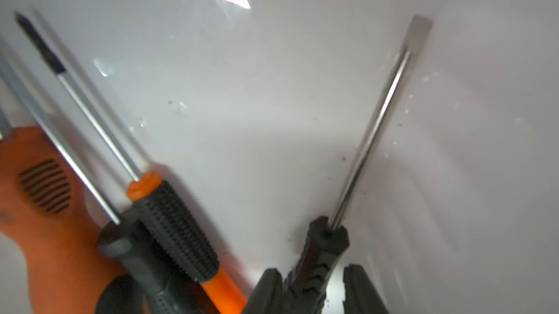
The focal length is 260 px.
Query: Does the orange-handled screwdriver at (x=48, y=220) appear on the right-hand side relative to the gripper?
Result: no
